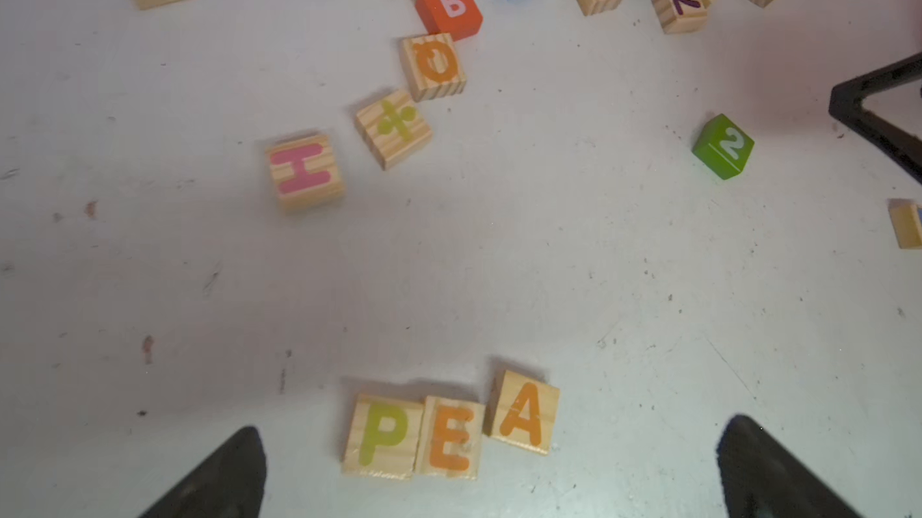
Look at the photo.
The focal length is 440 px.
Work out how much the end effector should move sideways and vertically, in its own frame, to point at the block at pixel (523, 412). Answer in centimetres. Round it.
Go 2 centimetres right and 9 centimetres down.
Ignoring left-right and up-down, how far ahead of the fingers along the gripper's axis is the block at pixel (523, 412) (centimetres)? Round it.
Roughly 8 centimetres.
